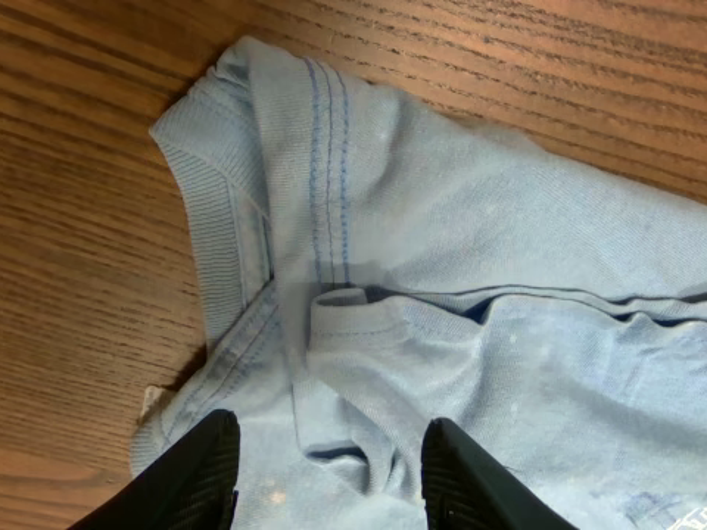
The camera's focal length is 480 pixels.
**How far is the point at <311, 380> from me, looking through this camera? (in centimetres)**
17.2

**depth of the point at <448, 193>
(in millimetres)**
152

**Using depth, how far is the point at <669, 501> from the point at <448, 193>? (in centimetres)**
18.7

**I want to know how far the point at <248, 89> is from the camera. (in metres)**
0.135

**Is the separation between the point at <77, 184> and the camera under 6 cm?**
Nope.

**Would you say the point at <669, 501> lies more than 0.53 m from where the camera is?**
Nope.

